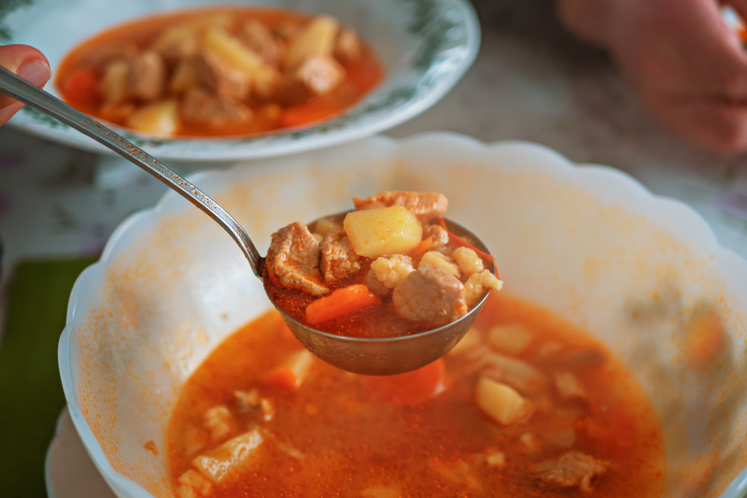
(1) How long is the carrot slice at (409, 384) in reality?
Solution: 2.8 cm.
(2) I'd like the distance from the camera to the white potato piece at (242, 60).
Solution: 54.9 cm.
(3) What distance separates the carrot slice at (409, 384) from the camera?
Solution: 40.4 cm.
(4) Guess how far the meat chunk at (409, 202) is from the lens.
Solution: 39.3 cm.
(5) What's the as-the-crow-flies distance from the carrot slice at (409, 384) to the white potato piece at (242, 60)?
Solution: 22.1 cm.
